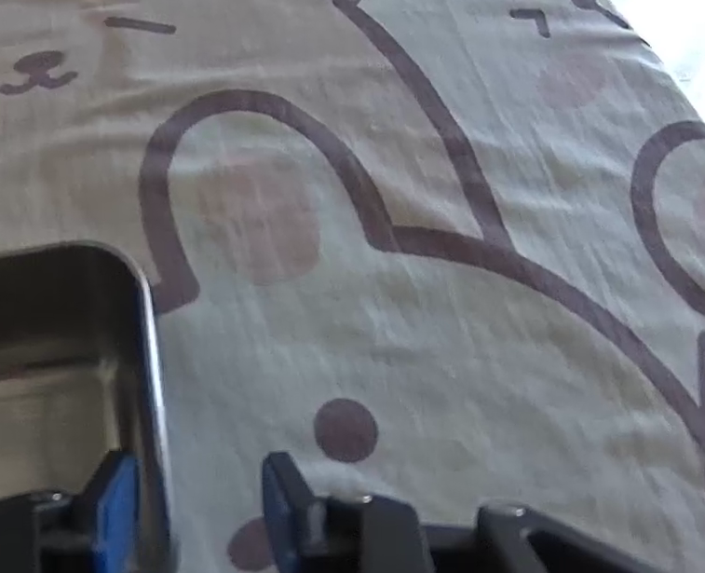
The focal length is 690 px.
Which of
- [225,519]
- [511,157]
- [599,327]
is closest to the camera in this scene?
[225,519]

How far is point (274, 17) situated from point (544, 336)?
191 millimetres

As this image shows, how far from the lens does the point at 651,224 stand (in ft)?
0.912

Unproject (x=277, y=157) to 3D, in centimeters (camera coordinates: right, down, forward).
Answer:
(-2.8, -5.0, 26.6)

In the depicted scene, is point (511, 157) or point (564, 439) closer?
point (564, 439)

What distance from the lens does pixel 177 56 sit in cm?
29.1

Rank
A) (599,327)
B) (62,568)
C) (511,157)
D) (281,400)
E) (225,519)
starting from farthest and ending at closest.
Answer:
(511,157) → (599,327) → (281,400) → (225,519) → (62,568)

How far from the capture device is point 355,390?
22.3 centimetres

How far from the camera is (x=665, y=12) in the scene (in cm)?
174.2

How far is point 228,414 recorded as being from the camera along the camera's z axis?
213 millimetres

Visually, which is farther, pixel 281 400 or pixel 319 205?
pixel 319 205

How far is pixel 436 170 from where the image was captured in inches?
10.82

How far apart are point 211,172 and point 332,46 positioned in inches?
3.66

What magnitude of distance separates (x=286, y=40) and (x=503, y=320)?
0.523 feet

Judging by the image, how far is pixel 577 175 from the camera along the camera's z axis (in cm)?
28.5

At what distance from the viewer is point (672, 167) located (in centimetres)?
29.7

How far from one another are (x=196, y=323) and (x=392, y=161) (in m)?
0.103

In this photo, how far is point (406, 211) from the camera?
10.30 inches

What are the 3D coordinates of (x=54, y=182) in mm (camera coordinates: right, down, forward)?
(-114, -41, 248)

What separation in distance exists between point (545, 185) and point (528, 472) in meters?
0.120

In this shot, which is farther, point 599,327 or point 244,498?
point 599,327

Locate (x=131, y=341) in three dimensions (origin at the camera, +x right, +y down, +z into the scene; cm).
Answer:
(-6.7, 1.7, 20.3)

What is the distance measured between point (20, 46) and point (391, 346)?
0.722 ft
